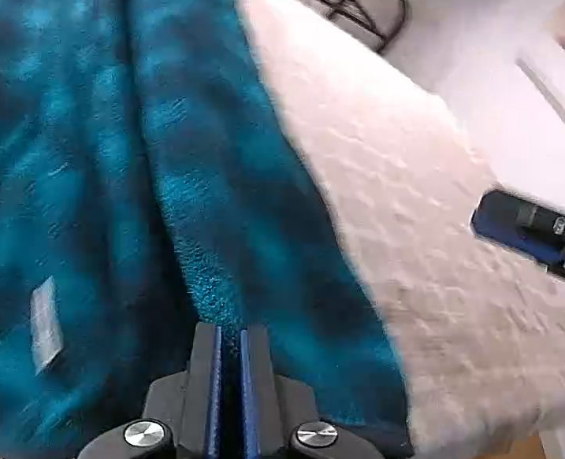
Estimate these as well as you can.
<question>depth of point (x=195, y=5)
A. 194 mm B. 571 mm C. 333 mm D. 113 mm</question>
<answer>C</answer>
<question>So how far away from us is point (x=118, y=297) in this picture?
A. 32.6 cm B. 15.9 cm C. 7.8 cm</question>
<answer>B</answer>
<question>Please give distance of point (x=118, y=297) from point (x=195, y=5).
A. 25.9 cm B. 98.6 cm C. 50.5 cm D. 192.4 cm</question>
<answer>A</answer>
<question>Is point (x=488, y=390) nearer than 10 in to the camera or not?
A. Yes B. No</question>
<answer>B</answer>
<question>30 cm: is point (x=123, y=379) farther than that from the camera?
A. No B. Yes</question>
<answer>A</answer>
